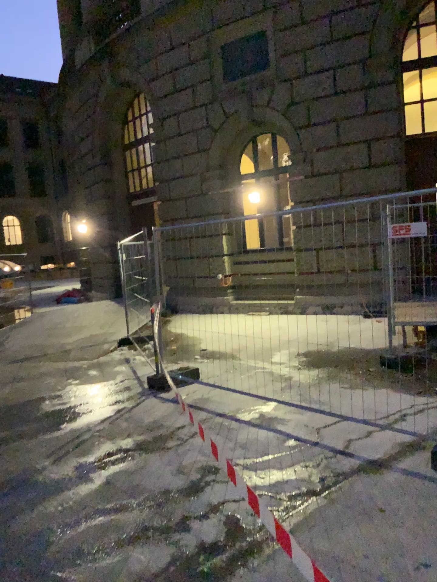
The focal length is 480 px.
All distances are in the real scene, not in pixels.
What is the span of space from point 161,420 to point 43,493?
57.2 inches

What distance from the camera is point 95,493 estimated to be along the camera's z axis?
3.36m

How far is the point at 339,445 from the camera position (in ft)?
12.7

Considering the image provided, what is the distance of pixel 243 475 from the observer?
3465 mm

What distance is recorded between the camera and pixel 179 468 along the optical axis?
144 inches

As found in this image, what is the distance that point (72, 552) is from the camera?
2703mm

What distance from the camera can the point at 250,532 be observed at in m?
2.79

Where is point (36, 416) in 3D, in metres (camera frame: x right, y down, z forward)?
(-1.86, 1.35, 4.97)

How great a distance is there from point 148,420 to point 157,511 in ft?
5.36

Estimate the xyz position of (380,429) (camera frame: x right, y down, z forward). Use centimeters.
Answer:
(139, 124, 414)

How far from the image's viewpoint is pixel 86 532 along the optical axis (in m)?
2.89

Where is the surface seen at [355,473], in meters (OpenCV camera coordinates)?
(0.97, 1.32, 3.40)

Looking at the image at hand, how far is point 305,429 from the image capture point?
4230 millimetres

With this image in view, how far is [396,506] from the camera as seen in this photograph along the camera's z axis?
293cm

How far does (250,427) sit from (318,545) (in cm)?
180
